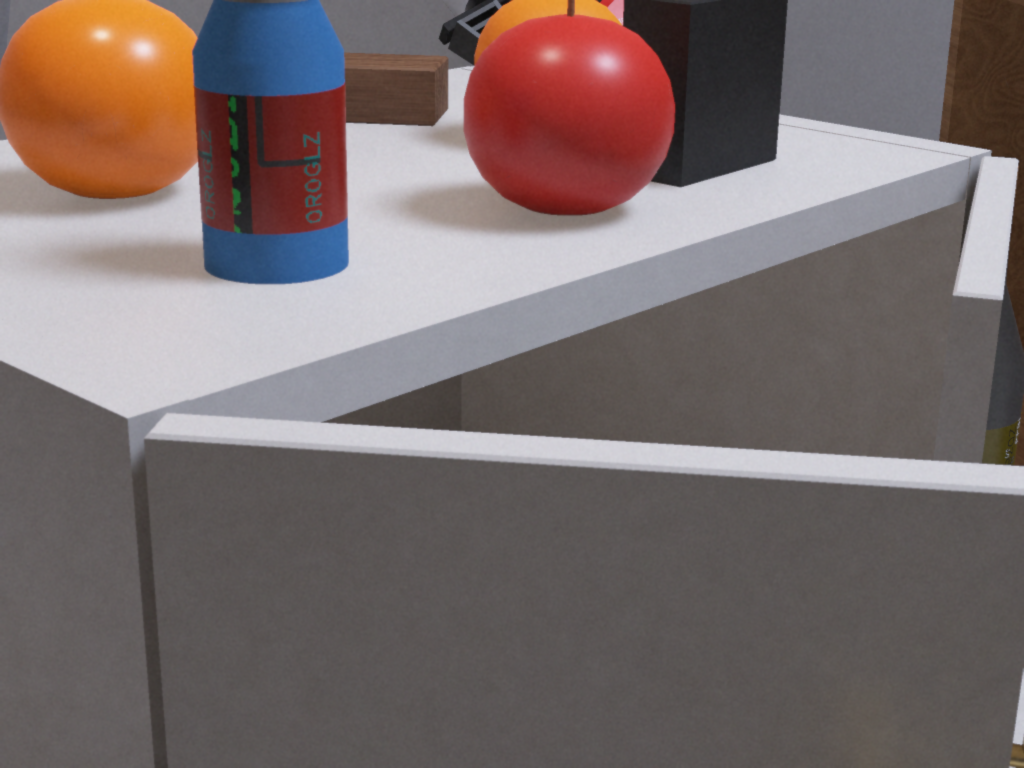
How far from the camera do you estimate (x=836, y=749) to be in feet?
1.18

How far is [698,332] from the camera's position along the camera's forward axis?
75.1cm

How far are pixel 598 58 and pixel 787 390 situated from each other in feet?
0.86

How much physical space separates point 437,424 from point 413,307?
0.43m

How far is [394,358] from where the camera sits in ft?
1.38

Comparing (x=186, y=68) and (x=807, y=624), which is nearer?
(x=807, y=624)

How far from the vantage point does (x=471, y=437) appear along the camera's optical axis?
355mm

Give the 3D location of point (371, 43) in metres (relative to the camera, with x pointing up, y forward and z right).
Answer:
(1.057, 4.946, -0.436)

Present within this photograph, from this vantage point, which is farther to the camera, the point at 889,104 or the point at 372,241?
the point at 889,104

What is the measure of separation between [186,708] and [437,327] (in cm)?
12.1

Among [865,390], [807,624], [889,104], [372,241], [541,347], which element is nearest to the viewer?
[807,624]

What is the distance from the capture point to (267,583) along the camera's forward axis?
1.193 ft

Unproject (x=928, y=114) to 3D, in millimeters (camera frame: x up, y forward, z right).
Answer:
(701, 4143, 1083)

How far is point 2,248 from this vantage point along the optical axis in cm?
49.3

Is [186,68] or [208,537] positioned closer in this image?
[208,537]

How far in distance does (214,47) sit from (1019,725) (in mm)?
472

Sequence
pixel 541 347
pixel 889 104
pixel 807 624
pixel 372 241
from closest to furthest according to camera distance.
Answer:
pixel 807 624 → pixel 372 241 → pixel 541 347 → pixel 889 104

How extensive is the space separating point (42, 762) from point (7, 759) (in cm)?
2.1

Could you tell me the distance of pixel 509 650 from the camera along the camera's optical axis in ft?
1.19

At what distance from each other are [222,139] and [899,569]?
225 mm

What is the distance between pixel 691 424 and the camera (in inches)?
30.24

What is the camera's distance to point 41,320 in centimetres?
42.8

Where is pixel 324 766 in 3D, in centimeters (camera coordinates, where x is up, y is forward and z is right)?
(-9.1, 37.9, -4.5)
